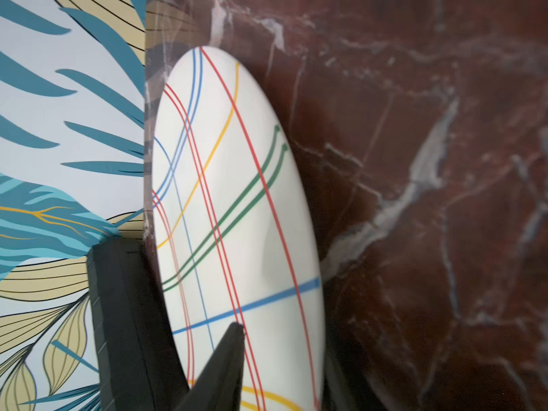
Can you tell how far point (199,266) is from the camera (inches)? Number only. 7
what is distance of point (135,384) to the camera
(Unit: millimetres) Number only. 240
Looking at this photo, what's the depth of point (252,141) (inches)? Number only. 4
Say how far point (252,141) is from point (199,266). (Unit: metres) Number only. 0.12
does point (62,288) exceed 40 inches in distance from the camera Nope.
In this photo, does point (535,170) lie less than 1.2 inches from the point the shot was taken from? Nope.
